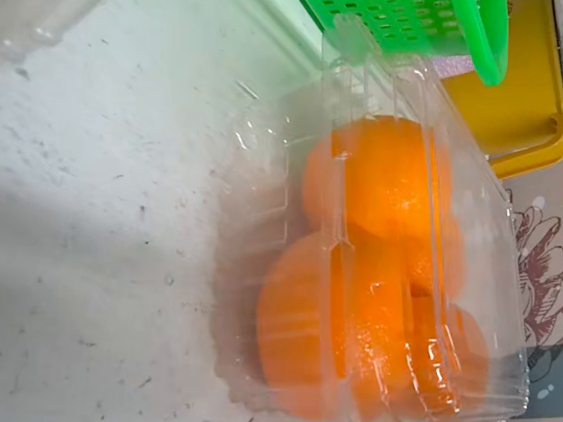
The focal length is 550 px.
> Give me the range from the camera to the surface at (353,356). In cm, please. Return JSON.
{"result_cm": 19.7}
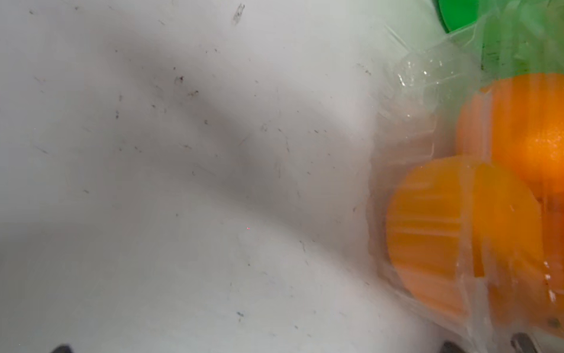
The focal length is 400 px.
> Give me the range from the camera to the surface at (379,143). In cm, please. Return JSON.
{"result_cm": 22.8}
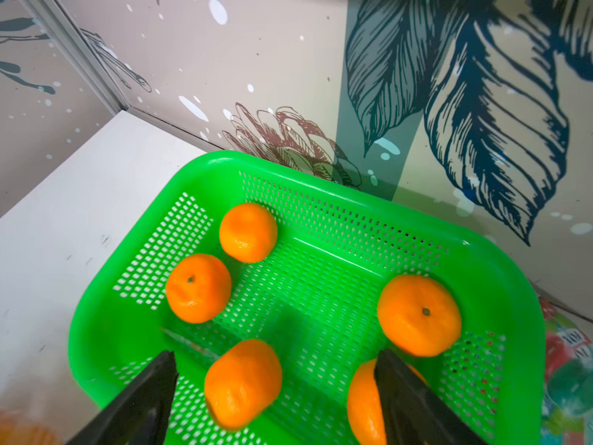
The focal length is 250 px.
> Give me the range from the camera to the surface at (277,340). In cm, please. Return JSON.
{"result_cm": 29.5}
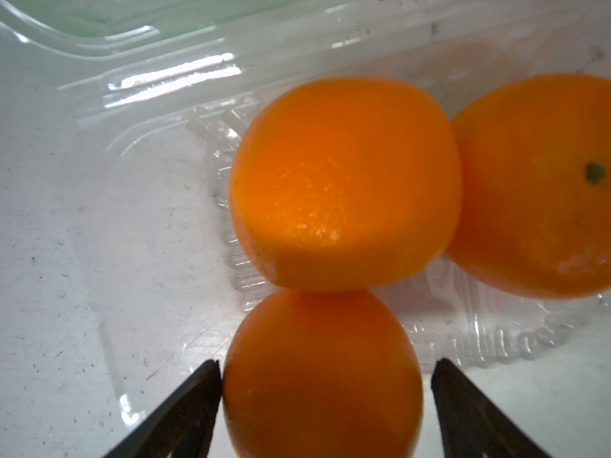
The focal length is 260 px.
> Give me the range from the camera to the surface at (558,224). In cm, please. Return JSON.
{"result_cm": 7.0}
